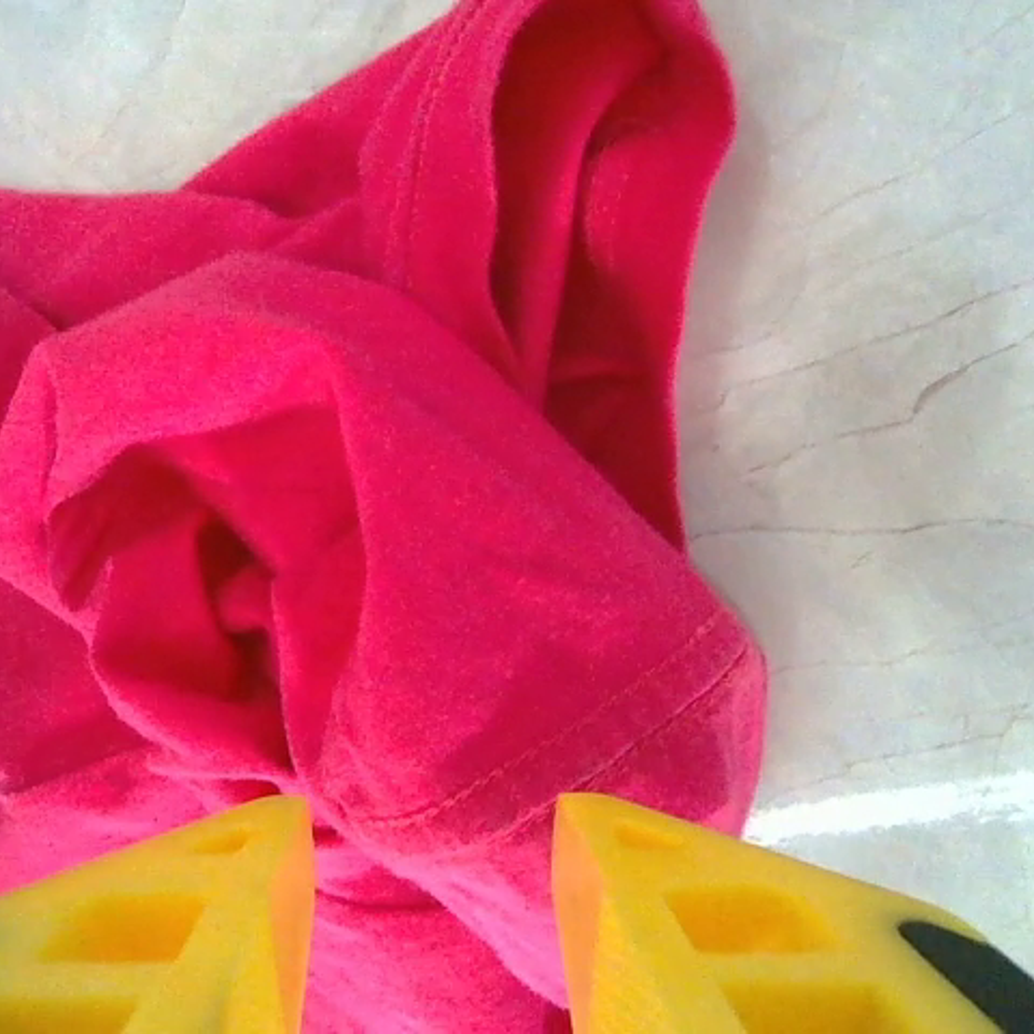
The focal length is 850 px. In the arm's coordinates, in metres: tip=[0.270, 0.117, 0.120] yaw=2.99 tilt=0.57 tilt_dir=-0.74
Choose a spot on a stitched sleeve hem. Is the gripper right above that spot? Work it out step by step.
Stitched sleeve hem: at (563, 742)
Spot straight below the gripper: (546, 723)
Error right in the picture ≈ 0.002 m
Error up in the picture ≈ -0.003 m
Picture right, in the arm's axes = (cos(yaw), sin(yaw)) = (cos(2.99), sin(2.99)) = (-0.989, 0.151)
Picture up, in the arm's axes = (-sin(yaw), cos(yaw)) = (-0.151, -0.989)
Move = error right × picture right + error up × picture up = 0.002 × (-0.989, 0.151) + (-0.003) × (-0.151, -0.989) = (-0.002, 0.003) m
Goal = tip + move = (0.270, 0.117) + (-0.002, 0.003) = (0.268, 0.120) m
Distance to move = √((-0.002)² + 0.003²) = 0.004 m
Lined up (within 0.02 m)? 0.004 < 0.02, so yes
